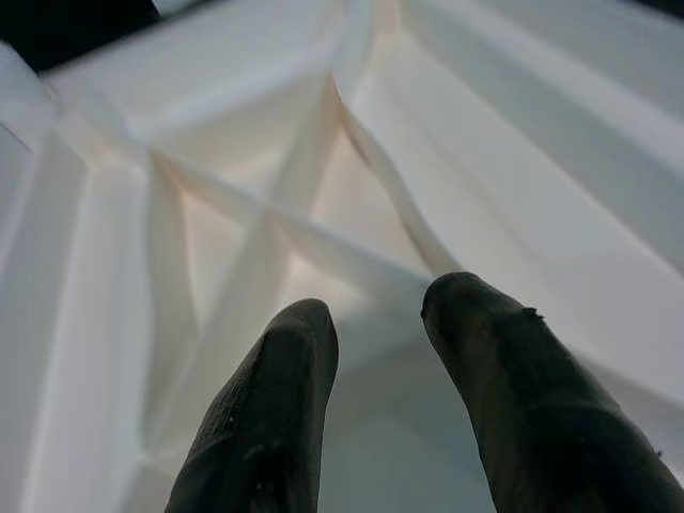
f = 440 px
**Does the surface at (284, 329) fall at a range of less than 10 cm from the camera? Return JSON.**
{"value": true}

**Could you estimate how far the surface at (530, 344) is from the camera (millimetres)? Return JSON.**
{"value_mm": 67}

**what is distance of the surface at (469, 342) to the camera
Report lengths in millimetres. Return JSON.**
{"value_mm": 78}

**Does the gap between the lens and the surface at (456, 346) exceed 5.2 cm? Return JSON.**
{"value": true}

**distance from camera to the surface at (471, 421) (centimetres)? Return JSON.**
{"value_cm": 7.7}

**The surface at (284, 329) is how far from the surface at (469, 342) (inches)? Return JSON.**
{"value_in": 1.3}

